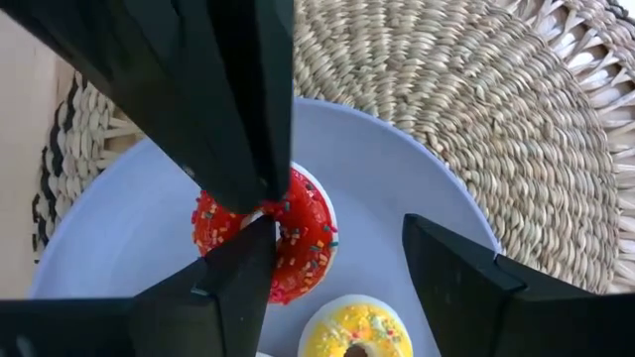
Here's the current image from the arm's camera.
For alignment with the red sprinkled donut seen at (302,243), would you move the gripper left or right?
Left, judging by the image.
